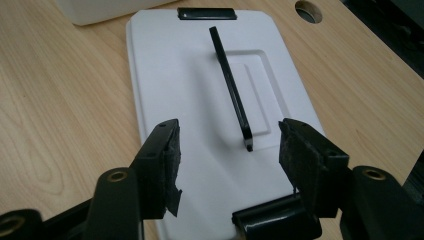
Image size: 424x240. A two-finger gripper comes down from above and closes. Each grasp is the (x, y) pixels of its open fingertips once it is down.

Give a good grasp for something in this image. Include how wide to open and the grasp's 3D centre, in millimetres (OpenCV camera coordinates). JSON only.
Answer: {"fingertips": [[202, 124], [251, 98]], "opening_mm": 57, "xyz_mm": [15, -8, 195]}

